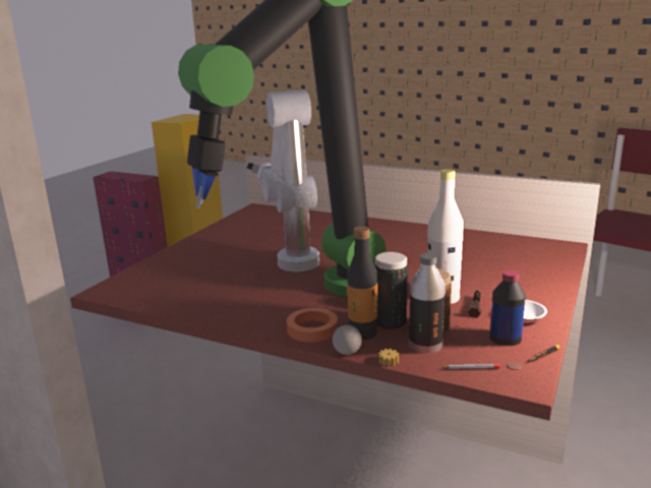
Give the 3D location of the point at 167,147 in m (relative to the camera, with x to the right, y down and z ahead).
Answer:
(-0.719, -0.437, 2.783)

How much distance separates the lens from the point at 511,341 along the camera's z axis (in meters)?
1.208

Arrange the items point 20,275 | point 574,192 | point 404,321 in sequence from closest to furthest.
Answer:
point 404,321
point 20,275
point 574,192

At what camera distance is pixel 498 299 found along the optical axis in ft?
3.901

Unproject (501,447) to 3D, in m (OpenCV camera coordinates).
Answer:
(0.595, 0.688, 2.065)

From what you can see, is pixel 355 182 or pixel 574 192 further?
pixel 574 192

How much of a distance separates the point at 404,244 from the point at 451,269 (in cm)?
39.6

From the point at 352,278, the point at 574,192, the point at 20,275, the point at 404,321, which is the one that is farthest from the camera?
the point at 574,192

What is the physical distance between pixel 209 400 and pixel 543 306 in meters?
1.482

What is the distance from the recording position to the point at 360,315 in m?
1.233

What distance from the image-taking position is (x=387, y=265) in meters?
1.239

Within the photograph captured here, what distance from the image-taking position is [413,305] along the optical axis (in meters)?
1.178

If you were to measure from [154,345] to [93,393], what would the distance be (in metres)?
0.401

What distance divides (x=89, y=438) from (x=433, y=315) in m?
1.178

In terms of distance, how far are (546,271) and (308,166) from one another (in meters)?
0.847

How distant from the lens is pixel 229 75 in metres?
1.124

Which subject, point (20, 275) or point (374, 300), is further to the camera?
point (20, 275)

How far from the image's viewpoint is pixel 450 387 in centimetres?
110.1

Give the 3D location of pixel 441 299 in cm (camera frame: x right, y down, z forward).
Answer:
(22.2, 10.6, 116.8)

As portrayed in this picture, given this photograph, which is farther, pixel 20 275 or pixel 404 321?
pixel 20 275

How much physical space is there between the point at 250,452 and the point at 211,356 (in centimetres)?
68.1

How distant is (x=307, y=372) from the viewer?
233.0cm

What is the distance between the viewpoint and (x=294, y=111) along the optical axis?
58.01 inches
